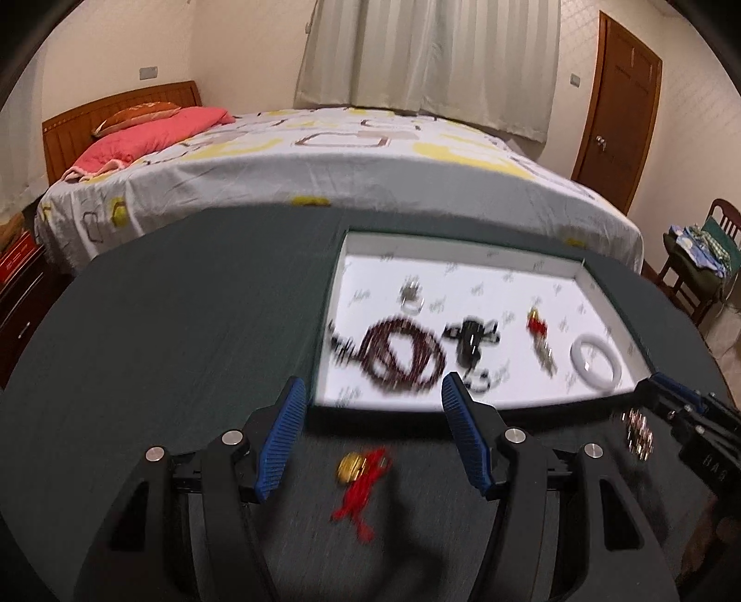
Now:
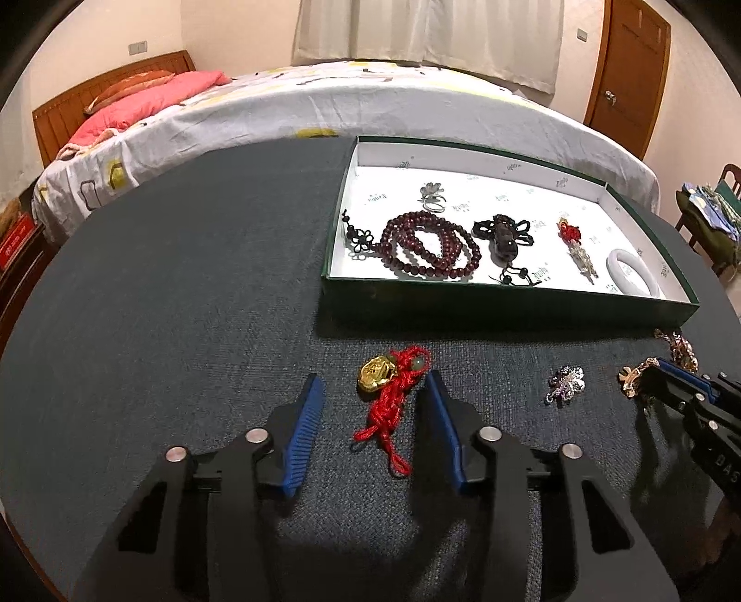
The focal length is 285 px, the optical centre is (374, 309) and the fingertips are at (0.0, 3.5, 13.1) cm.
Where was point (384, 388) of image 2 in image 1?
[356, 479]
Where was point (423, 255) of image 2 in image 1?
[395, 368]
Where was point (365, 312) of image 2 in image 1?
[343, 419]
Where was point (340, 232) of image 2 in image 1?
[326, 341]
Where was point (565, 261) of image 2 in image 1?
[527, 357]
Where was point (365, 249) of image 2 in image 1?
[346, 357]
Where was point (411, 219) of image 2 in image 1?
[388, 327]
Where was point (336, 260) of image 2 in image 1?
[322, 369]
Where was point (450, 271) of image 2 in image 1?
[417, 382]
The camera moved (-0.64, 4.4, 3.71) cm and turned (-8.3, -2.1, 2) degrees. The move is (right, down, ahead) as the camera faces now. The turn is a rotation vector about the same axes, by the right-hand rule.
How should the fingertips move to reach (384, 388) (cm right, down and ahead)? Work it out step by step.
In image 1: (356, 479)
Lens distortion: too large to triangulate
Estimated depth ≈ 12.1 cm
Right of the camera = (x − centre x) × depth / focal length = (384 − 374) × 12.1 / 285 = 0.4 cm
Down from the camera = (y − centre y) × depth / focal length = (388 − 309) × 12.1 / 285 = 3.4 cm
From the fingertips = (right, down, depth) − fingertips = (0.4, 3.4, 12.1) − (0.0, 3.5, 13.1) = (0.4, -0.1, -1.0) cm
Between the fingers? yes
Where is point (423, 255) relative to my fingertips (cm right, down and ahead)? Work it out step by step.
In image 1: (395, 368)
Lens distortion: small
Without the rotation = (395, 368) rotated by (8.3, 2.1, -2) degrees = (406, 325)
Parallax in y = 325 − 255 = 70 px
Pixels from centre = 325 − 309 = 16 px
Depth = (focal length × move down − pixels from centre × move ahead) / parallax = (285 × 4.4 − 16 × 3.71) / 70 = (1254 − 59.36) / 70 = 1194.64 / 70 = 17.1 cm
Right of the camera = (x − centre x) × depth / focal length = (423 − 374) × 17.1 / 285 = 2.9 cm
Down from the camera = (y − centre y) × depth / focal length = (255 − 309) × 17.1 / 285 = -3.2 cm
From the fingertips = (right, down, depth) − fingertips = (2.9, -3.2, 17.1) − (0.0, 3.5, 13.1) = (2.9, -6.7, 4.0) cm
Between the fingers? no
